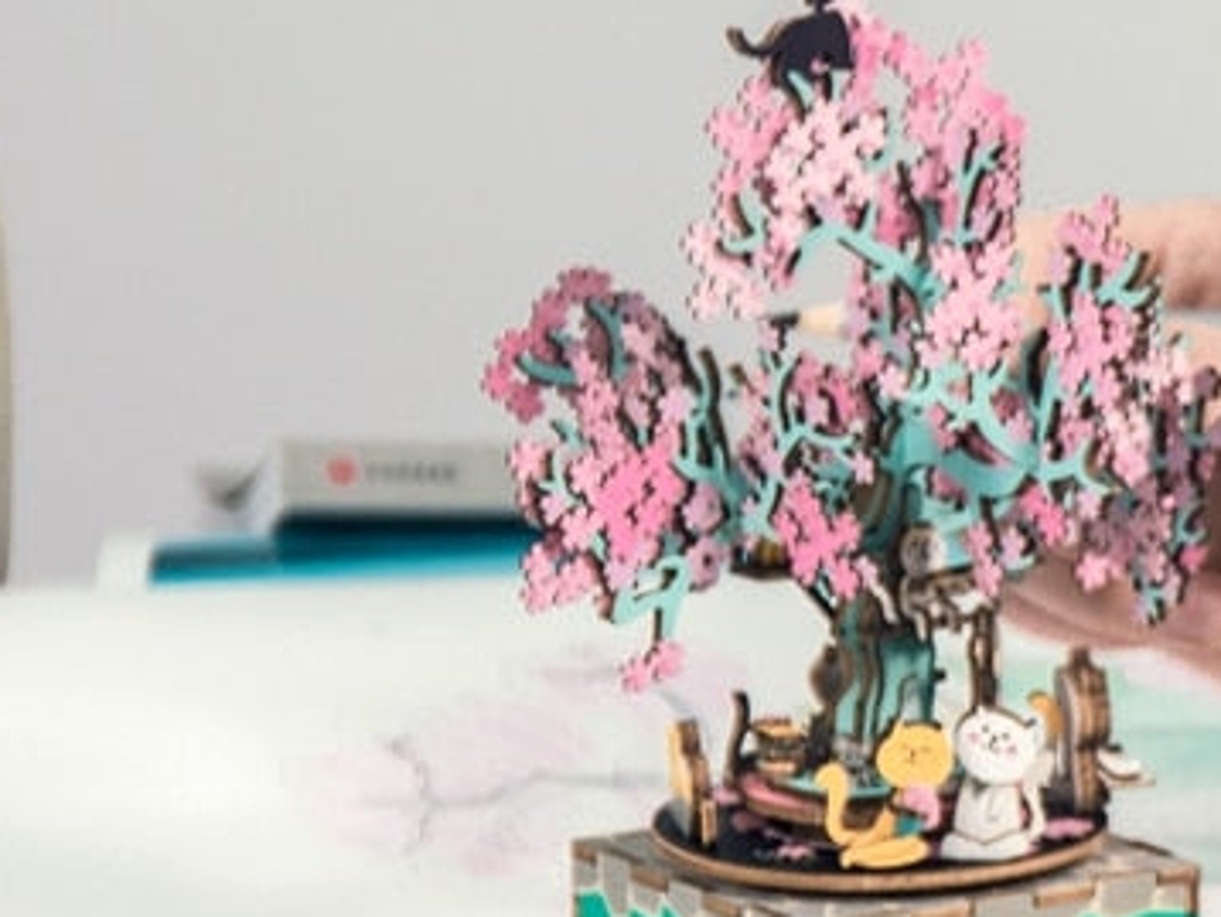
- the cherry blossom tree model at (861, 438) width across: 11 cm.
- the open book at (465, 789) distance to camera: 126 cm.
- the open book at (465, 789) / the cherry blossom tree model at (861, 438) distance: 19 cm.
